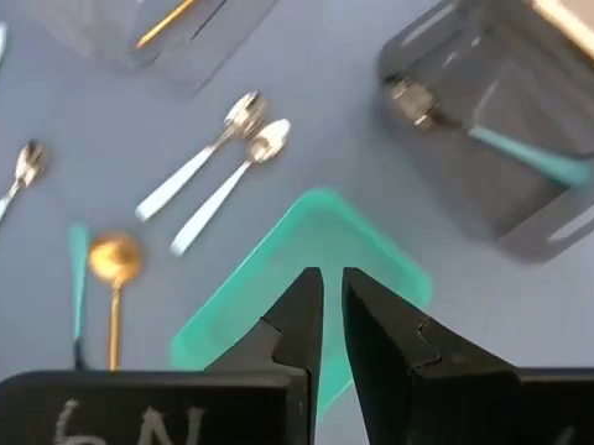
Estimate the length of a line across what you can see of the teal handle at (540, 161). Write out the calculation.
True size ≈ 9.4 cm
Edges: (485, 143), (591, 178)
Size in pixels = √((591 - 485)² + (178 - 143)²) = 112 px
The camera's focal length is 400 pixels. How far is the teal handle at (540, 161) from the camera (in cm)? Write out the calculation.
Depth = focal length · true size / size in pixels = 400 · 9.4 / 112 = 33.6 cm
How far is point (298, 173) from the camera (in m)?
0.377
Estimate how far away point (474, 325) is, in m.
0.371
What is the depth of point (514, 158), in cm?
36.1
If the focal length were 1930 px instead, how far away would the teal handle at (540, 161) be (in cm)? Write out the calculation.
Depth = focal length · true size / size in pixels = 1930 · 9.4 / 112 = 162.0 cm
